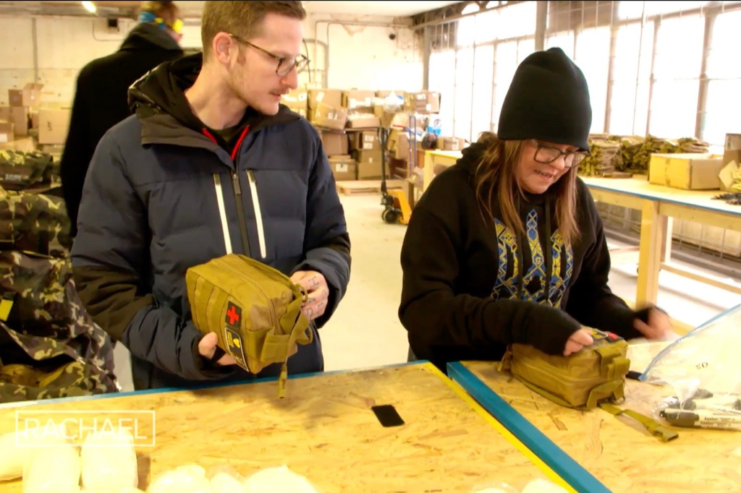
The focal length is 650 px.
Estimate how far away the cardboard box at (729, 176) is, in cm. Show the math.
Edges: (733, 160), (733, 191)
Actual size ≈ 17.1 cm
Size in pixels = 191 - 160 = 31 px
Depth = focal length × actual size / size in pixels = 650 × 17.1 / 31 = 358.5 cm
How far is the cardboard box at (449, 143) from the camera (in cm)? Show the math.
Edges: (436, 143), (466, 144)
Actual size ≈ 30.4 cm
Size in pixels = √((466 - 436)² + (144 - 143)²) = 30 px
Depth = focal length × actual size / size in pixels = 650 × 30.4 / 30 = 658.7 cm
